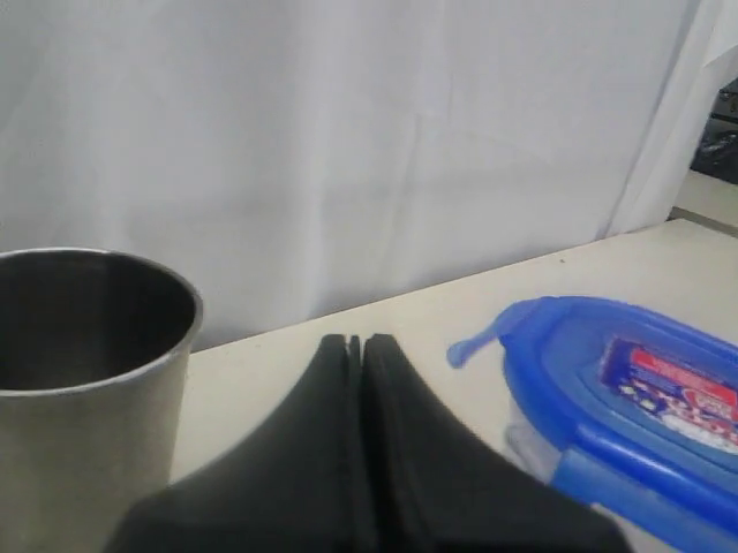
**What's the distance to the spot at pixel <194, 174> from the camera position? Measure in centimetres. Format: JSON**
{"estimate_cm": 38.0}

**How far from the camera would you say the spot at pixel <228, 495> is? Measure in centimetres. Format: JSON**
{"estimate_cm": 5.9}

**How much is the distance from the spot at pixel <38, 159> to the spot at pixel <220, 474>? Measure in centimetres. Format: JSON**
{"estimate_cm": 31.0}

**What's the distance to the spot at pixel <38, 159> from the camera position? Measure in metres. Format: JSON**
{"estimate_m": 0.316}

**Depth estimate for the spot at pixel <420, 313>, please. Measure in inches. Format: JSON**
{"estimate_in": 21.0}

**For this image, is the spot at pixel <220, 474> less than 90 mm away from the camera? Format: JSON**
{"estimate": true}

